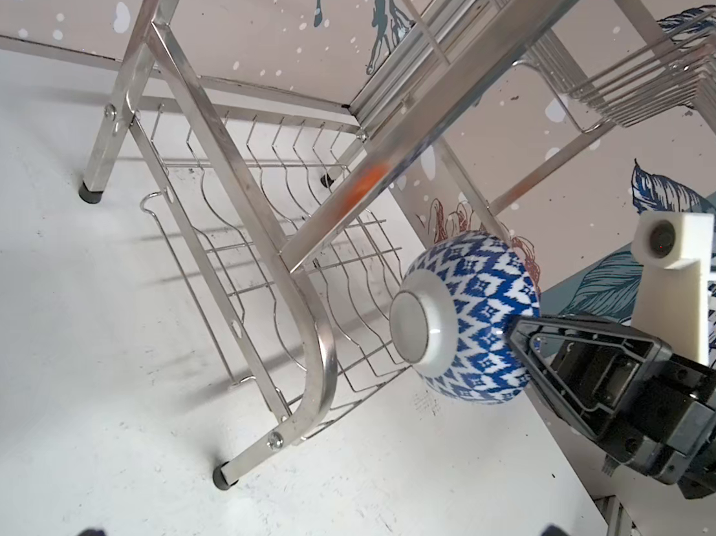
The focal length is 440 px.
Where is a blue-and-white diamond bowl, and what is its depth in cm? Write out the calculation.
Location: (472, 314)
Opposite edges: (392, 304), (509, 321)
Size in pixels = √((509 − 392)² + (321 − 304)²) = 118 px
Actual size ≈ 7.3 cm
Distance = focal length × actual size ÷ size in pixels = 440 × 7.3 ÷ 118 = 27.2 cm
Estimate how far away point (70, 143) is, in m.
0.358
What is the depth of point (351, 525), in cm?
34.9
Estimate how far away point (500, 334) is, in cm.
25.9
